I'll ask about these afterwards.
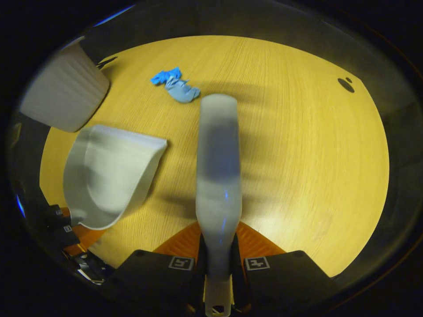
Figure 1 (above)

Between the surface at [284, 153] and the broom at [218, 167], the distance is 115 mm.
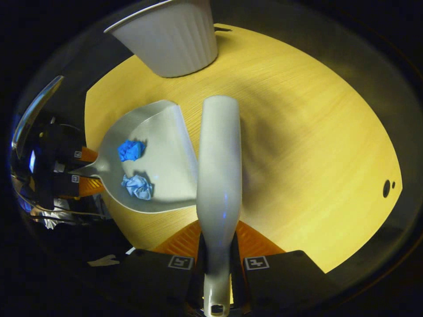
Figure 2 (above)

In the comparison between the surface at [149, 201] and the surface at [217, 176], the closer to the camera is the surface at [217, 176].
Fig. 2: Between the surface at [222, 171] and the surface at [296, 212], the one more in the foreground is the surface at [222, 171].
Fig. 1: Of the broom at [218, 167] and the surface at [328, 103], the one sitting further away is the surface at [328, 103].
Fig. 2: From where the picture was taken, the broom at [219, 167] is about 92 mm away.
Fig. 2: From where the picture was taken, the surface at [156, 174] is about 207 mm away.
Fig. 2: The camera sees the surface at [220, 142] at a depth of 97 mm.
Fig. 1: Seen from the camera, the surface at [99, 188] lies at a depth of 174 mm.
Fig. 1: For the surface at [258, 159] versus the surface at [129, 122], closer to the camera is the surface at [258, 159].
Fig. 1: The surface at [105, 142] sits 179 mm from the camera.
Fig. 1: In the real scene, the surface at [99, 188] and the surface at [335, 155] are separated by 379 mm, point to point.
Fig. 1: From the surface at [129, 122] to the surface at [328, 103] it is 345 mm.
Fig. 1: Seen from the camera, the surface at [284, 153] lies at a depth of 161 mm.
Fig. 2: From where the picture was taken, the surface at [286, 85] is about 175 mm away.
